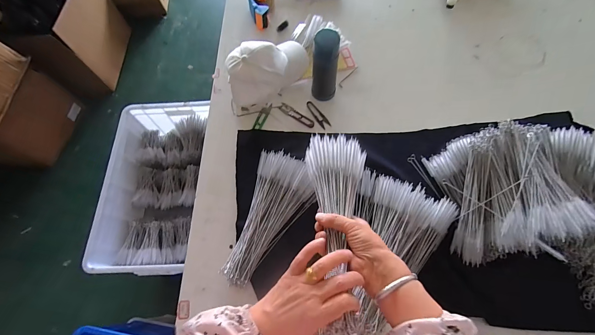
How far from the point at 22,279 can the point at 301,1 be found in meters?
1.856

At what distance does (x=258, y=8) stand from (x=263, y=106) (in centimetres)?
32.3

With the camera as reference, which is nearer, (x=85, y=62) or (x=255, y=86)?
(x=255, y=86)

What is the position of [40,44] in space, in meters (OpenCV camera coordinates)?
(-1.187, -0.564, 1.299)

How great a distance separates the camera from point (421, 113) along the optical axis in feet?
2.592

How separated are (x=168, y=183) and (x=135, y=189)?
12.3 cm

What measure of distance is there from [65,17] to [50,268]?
1246 mm

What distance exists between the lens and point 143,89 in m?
1.727

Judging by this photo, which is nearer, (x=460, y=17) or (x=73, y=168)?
(x=460, y=17)

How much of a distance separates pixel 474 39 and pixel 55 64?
5.982 feet

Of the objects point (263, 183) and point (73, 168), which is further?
point (73, 168)

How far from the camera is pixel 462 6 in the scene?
3.019ft

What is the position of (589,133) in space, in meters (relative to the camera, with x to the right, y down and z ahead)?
(0.635, -0.074, 0.613)

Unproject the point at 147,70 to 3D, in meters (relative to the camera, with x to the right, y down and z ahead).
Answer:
(-0.941, -0.608, 1.762)

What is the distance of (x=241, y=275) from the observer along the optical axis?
0.615 metres

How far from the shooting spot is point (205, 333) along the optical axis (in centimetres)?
32.2

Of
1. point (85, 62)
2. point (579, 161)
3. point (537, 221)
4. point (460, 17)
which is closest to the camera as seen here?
point (537, 221)

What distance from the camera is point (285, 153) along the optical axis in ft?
2.334

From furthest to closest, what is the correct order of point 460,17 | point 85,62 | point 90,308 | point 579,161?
point 85,62
point 90,308
point 460,17
point 579,161

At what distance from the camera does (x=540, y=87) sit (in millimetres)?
834

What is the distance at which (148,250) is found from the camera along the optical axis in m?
0.980

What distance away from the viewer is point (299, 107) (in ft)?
2.632

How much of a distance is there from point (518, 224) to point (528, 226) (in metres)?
0.014
